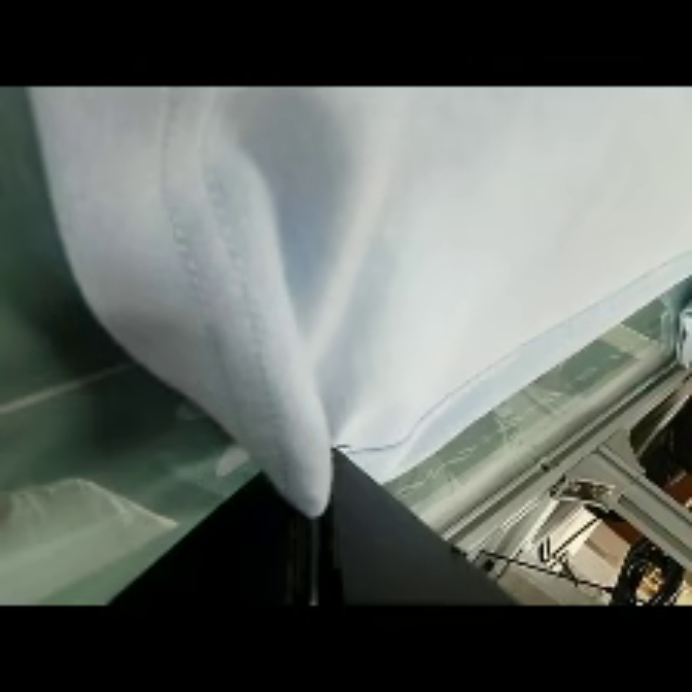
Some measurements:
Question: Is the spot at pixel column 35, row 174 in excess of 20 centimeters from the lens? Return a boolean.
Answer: False

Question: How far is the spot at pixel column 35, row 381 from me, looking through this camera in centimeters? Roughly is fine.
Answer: 10

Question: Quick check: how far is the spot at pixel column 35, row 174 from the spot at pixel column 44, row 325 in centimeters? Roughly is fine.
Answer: 2

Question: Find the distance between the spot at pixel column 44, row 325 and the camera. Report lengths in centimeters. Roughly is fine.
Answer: 10

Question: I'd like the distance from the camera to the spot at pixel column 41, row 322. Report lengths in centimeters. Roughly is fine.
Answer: 10

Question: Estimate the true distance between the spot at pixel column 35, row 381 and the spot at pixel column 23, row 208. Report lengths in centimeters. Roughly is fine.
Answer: 3

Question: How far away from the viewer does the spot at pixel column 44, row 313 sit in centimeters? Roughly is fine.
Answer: 10

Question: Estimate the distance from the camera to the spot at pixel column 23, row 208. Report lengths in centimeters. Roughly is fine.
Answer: 9

